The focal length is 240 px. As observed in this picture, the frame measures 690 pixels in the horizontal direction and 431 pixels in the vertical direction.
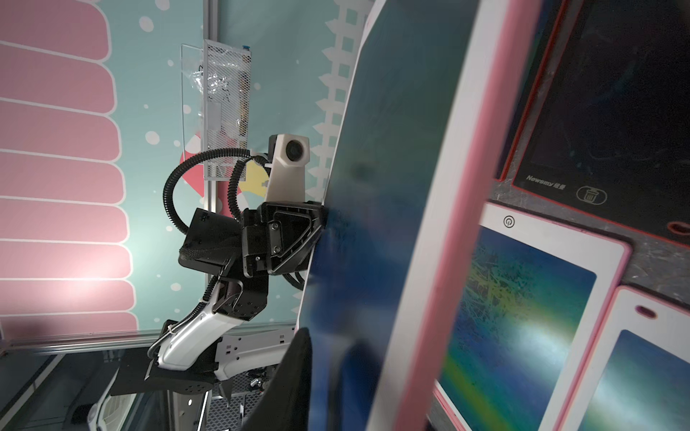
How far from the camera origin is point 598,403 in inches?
7.73

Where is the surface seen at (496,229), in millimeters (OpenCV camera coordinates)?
(191, 23, 293)

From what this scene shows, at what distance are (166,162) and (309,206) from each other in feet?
1.942

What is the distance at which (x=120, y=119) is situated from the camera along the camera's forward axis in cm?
57.0

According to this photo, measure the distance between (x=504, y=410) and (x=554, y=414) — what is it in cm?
5.5

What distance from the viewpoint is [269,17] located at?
1.914ft

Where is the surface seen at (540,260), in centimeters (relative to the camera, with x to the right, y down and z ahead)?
(20.4, 4.8, 24.5)

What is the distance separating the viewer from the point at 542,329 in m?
0.239

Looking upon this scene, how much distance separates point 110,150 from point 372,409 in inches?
31.09

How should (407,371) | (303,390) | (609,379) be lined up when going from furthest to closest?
(609,379) > (303,390) > (407,371)

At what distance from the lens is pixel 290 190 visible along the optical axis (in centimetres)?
26.4

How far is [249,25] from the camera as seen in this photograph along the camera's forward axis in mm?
579

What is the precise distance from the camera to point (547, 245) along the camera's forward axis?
0.783ft

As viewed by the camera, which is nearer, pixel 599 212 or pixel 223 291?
pixel 599 212

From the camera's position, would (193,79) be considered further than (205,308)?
Yes

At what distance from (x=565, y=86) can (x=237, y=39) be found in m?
0.641

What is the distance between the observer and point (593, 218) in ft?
0.687
